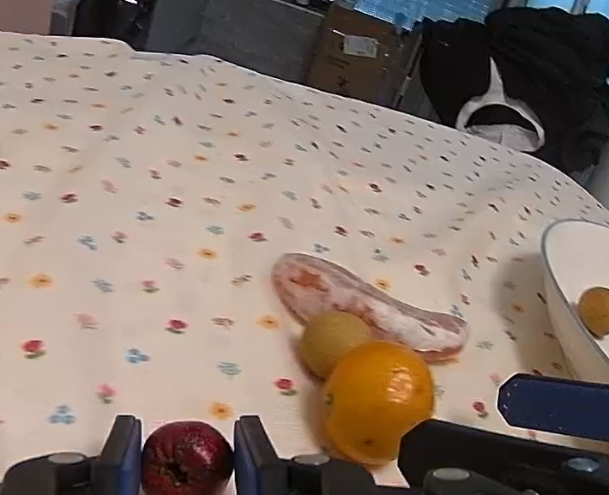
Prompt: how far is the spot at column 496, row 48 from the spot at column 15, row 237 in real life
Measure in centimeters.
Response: About 113.9 centimeters

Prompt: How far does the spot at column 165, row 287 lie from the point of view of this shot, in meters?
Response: About 0.245 meters

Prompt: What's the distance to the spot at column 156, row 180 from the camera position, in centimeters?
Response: About 30.9 centimeters

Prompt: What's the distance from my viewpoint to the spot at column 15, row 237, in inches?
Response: About 9.2 inches

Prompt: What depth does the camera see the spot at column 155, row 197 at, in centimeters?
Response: About 29.5 centimeters

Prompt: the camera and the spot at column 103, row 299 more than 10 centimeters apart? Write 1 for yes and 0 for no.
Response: 1

